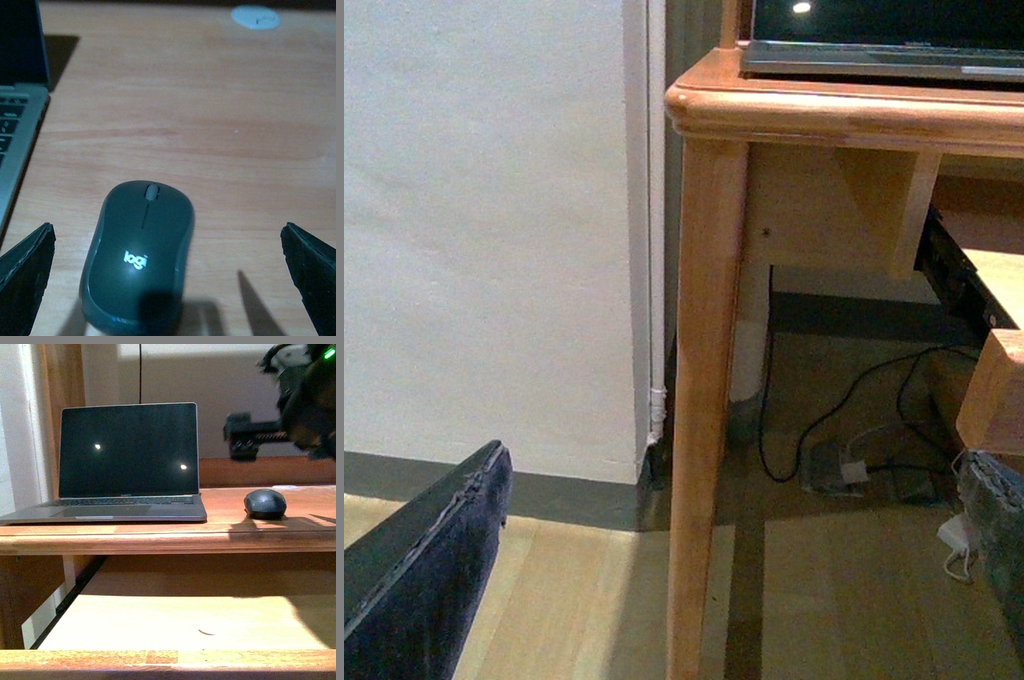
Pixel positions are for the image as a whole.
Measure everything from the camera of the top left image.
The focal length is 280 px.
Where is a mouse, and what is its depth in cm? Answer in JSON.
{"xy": [139, 241], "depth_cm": 14.7}
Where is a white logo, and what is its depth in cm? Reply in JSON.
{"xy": [135, 259], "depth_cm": 14.1}
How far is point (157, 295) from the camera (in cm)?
13.6
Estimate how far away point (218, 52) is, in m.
0.329
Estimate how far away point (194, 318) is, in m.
0.159
